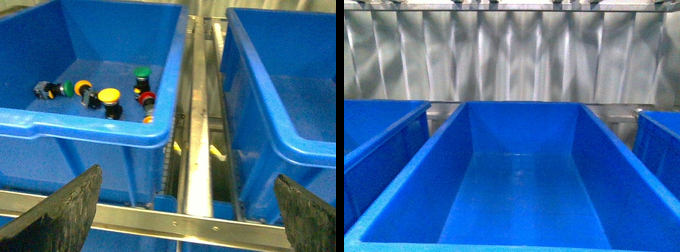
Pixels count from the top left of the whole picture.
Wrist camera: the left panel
Is the green button at (142, 73) sitting left or right of the fingertips?
Left
Is the rail at (199, 131) sitting left or right of the fingertips?
Right
Along the gripper's pointing direction, how far is the fingertip plane from the rail at (199, 131)?
10.0 inches
What's the forward offset of the green button at (142, 73) from the fingertips along the tool axis?
16.3 inches
